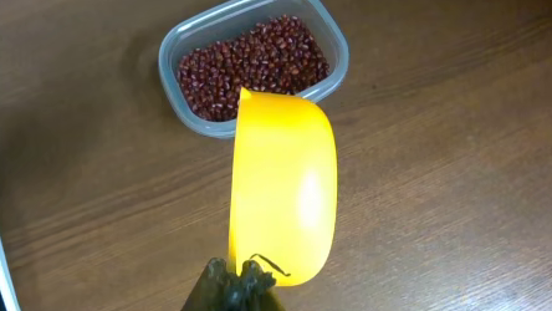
> Which object lies further away from the lens, pixel 179,291 or pixel 480,60?
Ranking pixel 179,291 and pixel 480,60 by depth, the farther comes out as pixel 480,60.
> how far is it pixel 25,11 to pixel 126,137
[millimetres]
In the real scene, pixel 25,11 and pixel 126,137 are separated by 207 millimeters, point to point.
> I want to know how far pixel 446,291 is from pixel 480,60. [millimetres]
A string stretched from pixel 446,291 to pixel 480,60 would measure 244 millimeters.
> Camera-to-pixel 25,11 range in millimetres?
Along the camera's viewing axis, pixel 25,11 is 432 millimeters out.
